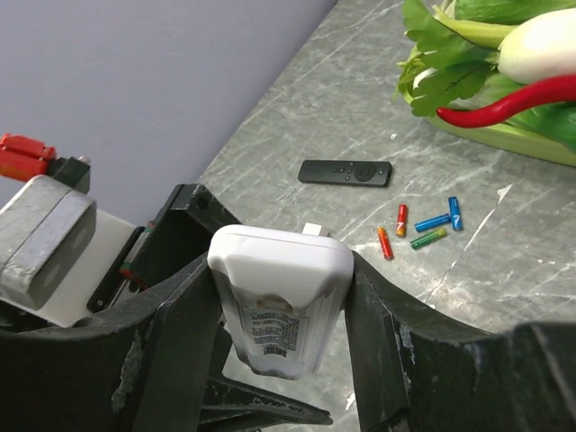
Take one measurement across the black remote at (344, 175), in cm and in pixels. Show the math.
Real size ≈ 3.8 cm
Edges: (344, 185), (345, 161)
Size in pixels = √((345 - 344)² + (185 - 161)²) = 24 px
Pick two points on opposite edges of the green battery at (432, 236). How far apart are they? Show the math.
Real size ≈ 4.2 cm
Edges: (412, 245), (444, 231)
Size in pixels = √((444 - 412)² + (245 - 231)²) = 35 px
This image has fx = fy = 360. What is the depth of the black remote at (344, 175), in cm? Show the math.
Distance from the camera = focal length · real size / size in pixels = 360 · 3.8 / 24 = 57.0 cm
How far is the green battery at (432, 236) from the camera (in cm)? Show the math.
Distance from the camera = focal length · real size / size in pixels = 360 · 4.2 / 35 = 43.2 cm
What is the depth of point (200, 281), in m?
0.113
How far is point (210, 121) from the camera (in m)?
0.732
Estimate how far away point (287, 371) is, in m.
0.178
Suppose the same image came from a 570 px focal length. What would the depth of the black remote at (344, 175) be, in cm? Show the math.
Distance from the camera = focal length · real size / size in pixels = 570 · 3.8 / 24 = 90.2 cm
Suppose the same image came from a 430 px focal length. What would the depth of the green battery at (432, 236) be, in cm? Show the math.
Distance from the camera = focal length · real size / size in pixels = 430 · 4.2 / 35 = 51.6 cm
